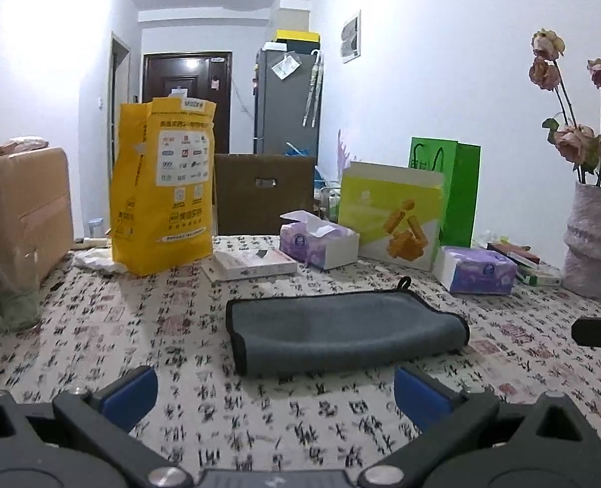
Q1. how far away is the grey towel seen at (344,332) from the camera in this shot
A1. About 44.0 cm.

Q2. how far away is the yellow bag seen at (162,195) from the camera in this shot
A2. About 58.5 cm.

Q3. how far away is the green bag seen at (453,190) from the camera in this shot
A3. About 74.2 cm.

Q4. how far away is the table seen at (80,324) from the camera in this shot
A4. About 43.2 cm.

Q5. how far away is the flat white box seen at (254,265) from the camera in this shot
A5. About 63.5 cm.

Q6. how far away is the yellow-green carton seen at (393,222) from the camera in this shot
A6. About 73.0 cm.

